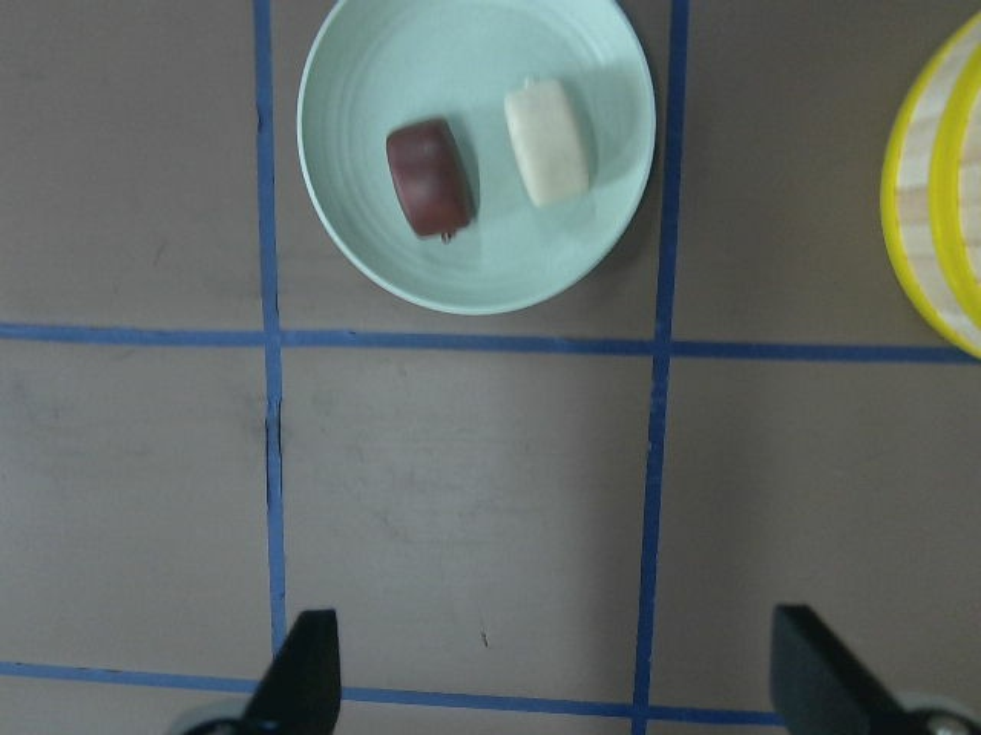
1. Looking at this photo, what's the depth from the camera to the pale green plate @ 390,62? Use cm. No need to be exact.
41 centimeters
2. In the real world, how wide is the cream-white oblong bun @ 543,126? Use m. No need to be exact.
0.04 meters
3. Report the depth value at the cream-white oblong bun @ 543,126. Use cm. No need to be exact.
39 centimeters
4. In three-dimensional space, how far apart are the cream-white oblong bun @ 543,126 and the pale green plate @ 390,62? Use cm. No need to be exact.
10 centimeters
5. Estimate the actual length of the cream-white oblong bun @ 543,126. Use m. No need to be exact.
0.07 meters
